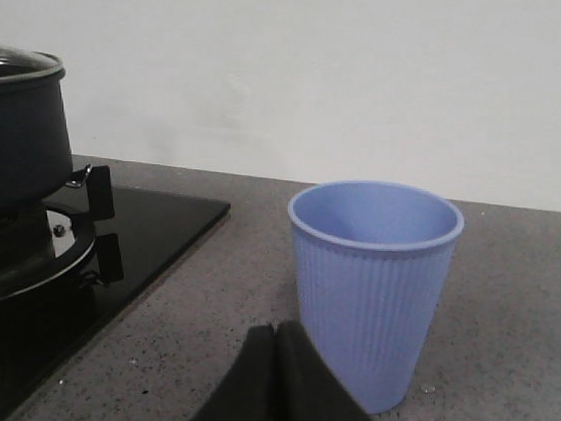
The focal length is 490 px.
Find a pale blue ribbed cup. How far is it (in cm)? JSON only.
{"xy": [390, 229], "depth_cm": 27.5}
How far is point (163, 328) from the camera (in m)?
0.33
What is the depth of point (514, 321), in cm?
33.9
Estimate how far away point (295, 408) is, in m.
0.07
